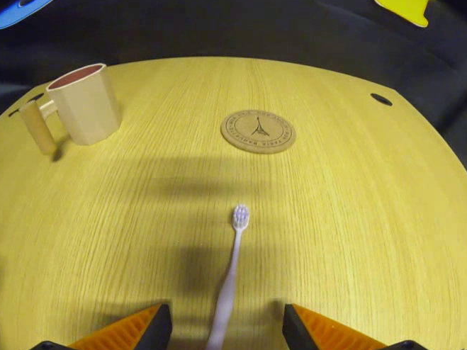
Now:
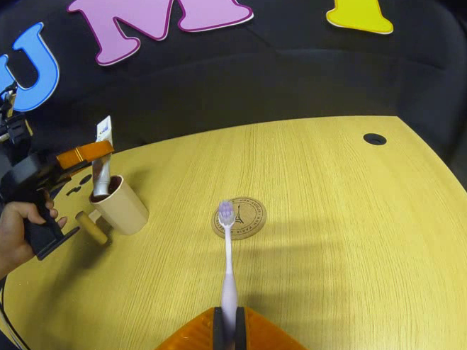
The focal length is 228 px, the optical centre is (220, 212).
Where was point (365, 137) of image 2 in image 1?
[372, 95]
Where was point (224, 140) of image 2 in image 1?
[221, 64]
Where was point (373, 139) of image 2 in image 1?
[380, 99]
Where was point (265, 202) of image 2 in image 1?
[290, 120]
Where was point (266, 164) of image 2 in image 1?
[278, 90]
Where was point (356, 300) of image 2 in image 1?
[412, 242]
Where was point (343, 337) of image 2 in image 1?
[409, 284]
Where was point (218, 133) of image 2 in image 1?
[212, 58]
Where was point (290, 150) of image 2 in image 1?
[302, 85]
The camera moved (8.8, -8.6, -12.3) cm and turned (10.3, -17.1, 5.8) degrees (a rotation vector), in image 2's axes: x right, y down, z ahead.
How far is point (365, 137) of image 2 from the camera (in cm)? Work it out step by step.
Match in image 1: (372, 95)
Lens distortion: too large to triangulate
Depth by eye ≈ 44.1 cm
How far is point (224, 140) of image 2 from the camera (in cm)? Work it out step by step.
Match in image 1: (221, 64)
Lens distortion: too large to triangulate
Depth by eye ≈ 58.6 cm
